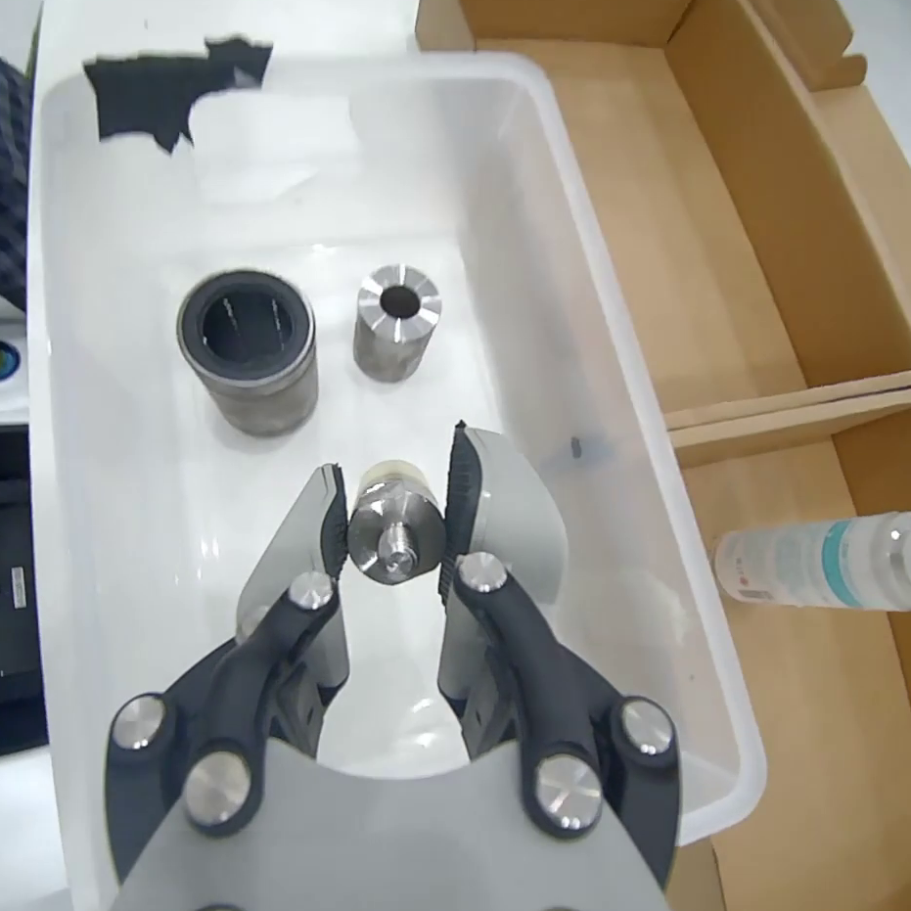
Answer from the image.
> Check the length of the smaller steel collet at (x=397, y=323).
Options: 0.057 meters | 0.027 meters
0.057 meters
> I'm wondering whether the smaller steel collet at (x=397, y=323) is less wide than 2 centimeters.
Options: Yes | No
No
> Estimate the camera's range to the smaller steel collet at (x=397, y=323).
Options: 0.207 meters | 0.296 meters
0.207 meters
